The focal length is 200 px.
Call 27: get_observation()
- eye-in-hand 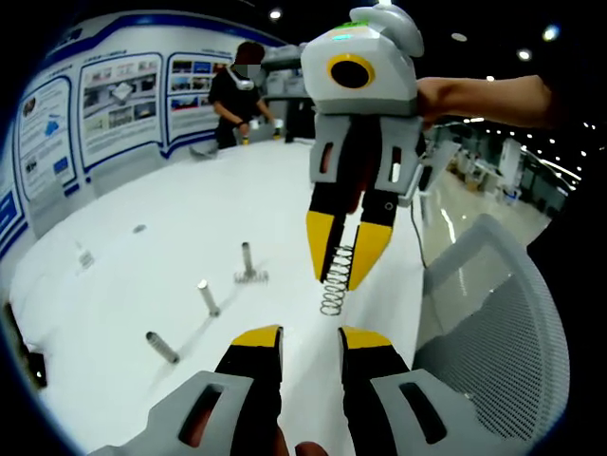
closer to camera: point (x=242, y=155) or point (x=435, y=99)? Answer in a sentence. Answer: Checking point (x=242, y=155) against point (x=435, y=99), the one with less depth is point (x=435, y=99).
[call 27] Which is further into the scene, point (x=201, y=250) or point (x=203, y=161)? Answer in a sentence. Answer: In terms of distance to the camera, between point (x=201, y=250) and point (x=203, y=161) the larger belongs to point (x=203, y=161).
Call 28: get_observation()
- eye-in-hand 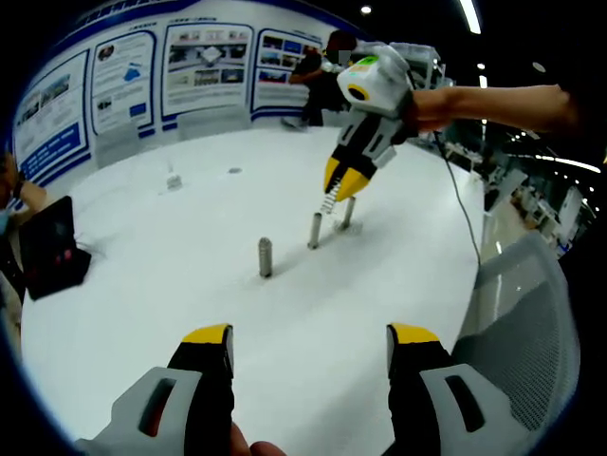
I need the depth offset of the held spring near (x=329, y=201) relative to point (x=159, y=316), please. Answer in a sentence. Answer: Behind point (x=159, y=316), at a greater camera distance, sits the held spring near (x=329, y=201), by 8.7 cm.
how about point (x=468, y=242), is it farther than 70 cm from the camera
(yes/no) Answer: No
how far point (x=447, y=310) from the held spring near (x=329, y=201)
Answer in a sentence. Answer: The straight-line distance between point (x=447, y=310) and the held spring near (x=329, y=201) is 23.5 cm.
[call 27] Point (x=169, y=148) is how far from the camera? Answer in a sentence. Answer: Point (x=169, y=148) lies at roughly 171.3 cm from the camera.
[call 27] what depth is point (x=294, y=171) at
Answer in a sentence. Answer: The depth of point (x=294, y=171) is 76.7 cm.
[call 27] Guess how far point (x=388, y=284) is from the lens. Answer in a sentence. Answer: Along the camera's viewing axis, point (x=388, y=284) is 29.8 cm out.
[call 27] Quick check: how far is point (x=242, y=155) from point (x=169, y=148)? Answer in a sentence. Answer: The distance separating point (x=242, y=155) and point (x=169, y=148) is roughly 146.2 cm.
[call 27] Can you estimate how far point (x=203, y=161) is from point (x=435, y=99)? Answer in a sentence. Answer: The actual distance between point (x=435, y=99) and point (x=203, y=161) is close to 107.0 cm.
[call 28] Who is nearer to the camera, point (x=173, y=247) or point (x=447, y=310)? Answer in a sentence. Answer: From the camera's viewpoint, the closer of point (x=173, y=247) and point (x=447, y=310) is point (x=447, y=310).
